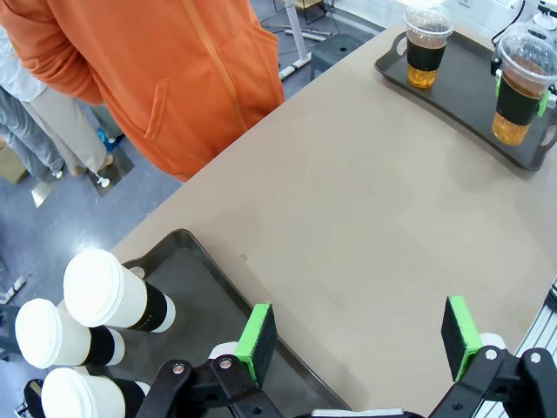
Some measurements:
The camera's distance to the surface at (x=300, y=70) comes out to 1.99 m.
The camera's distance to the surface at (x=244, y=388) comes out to 0.08 m.
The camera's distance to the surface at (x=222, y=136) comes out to 0.65 m.
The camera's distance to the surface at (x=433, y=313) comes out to 0.39 m.
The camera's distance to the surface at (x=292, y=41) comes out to 2.17 m.
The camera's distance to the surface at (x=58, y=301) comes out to 1.51 m.
